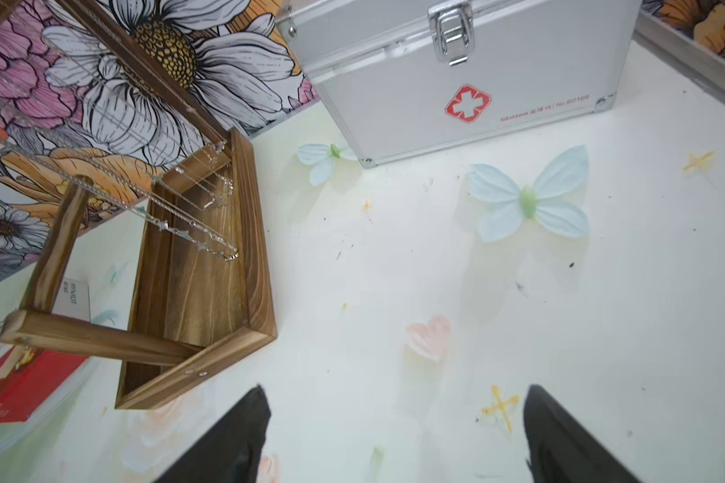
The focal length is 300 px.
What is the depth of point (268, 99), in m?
0.48
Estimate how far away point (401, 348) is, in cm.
24.9
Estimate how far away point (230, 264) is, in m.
0.36
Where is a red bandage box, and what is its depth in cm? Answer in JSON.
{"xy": [42, 374], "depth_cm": 35.2}
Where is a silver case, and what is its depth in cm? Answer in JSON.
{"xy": [556, 1], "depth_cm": 20.5}
